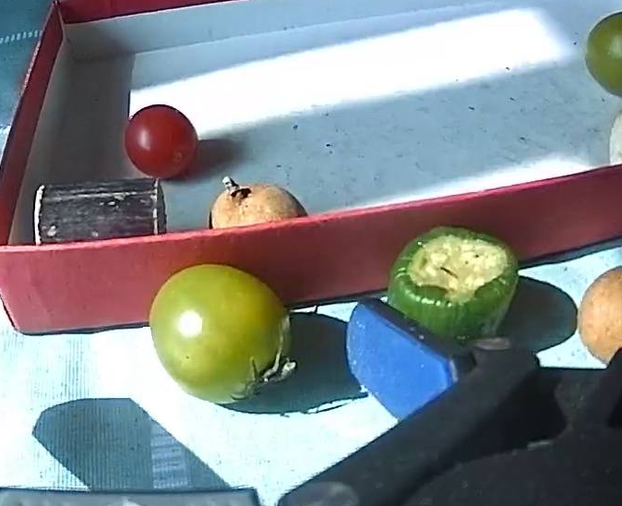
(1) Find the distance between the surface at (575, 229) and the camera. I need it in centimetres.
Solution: 19.7 cm
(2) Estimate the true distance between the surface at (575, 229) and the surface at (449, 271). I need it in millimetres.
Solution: 54 mm
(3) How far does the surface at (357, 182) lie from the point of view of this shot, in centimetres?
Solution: 23.5 cm
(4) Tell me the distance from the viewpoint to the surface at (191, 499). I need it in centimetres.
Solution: 6.6 cm
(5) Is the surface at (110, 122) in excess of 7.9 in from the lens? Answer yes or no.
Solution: yes
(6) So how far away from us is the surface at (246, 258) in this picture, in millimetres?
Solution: 175 mm
